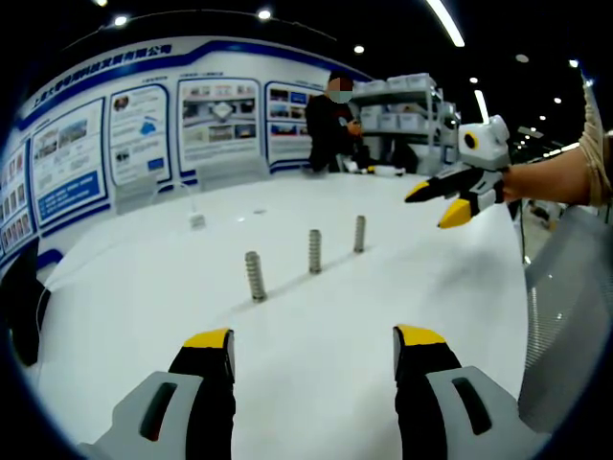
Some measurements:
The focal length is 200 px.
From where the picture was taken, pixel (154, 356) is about 12.4 cm away.
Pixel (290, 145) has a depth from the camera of 237.2 cm.
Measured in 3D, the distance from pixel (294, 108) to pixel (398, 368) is 272.5 cm.
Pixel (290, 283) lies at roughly 24.5 cm from the camera.
